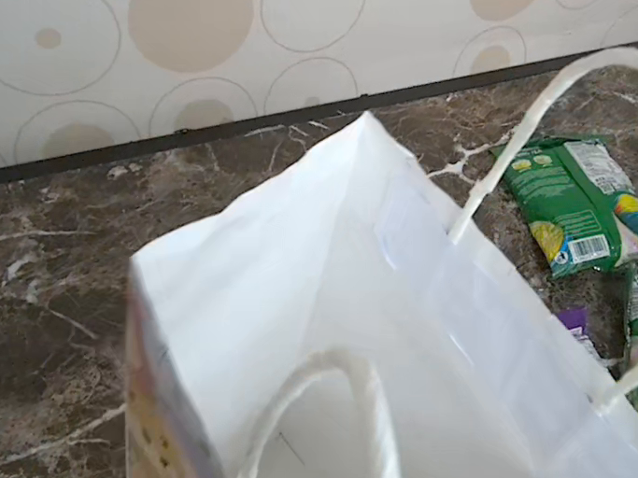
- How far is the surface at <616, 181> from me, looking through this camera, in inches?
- ~22 in.
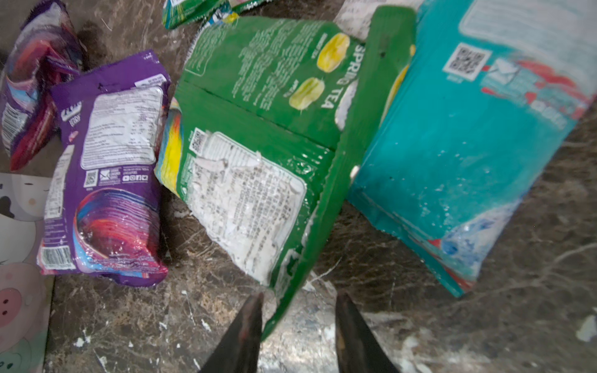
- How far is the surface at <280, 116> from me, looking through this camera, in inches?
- ~4 in.
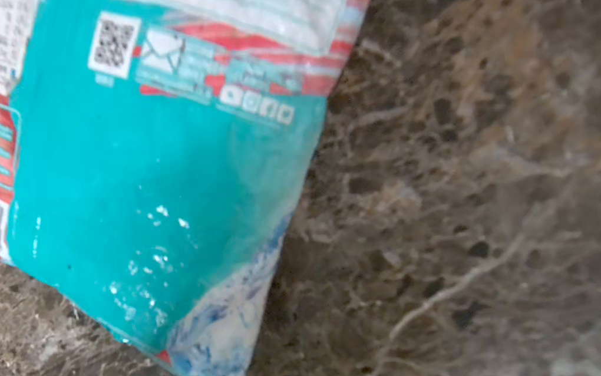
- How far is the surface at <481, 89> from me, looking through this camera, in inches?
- ~4 in.
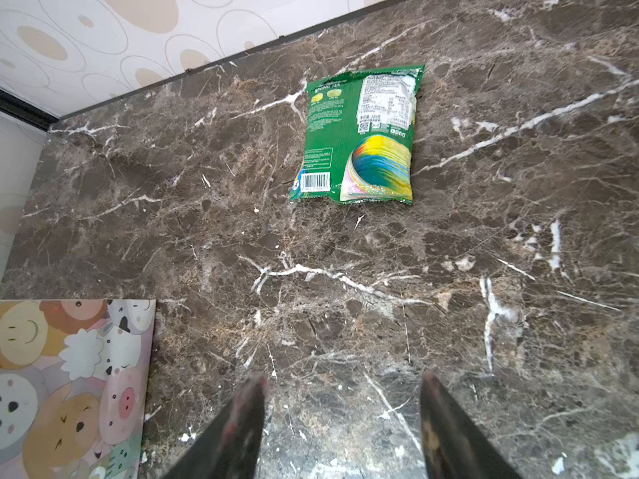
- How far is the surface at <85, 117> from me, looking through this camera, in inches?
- ~23 in.
